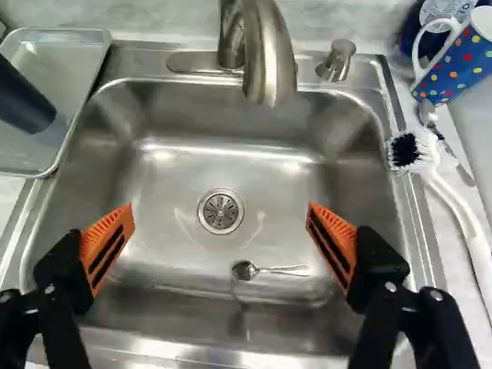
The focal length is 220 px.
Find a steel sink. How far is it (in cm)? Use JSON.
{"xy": [183, 178], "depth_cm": 57.2}
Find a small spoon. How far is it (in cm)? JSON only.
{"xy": [244, 270], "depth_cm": 48.3}
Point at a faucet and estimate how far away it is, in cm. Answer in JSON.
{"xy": [268, 47], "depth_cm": 19.0}
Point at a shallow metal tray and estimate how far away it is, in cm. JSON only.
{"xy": [66, 66], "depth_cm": 45.3}
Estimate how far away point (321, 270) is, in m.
0.472
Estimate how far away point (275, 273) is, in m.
0.481
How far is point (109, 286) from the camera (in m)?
0.454
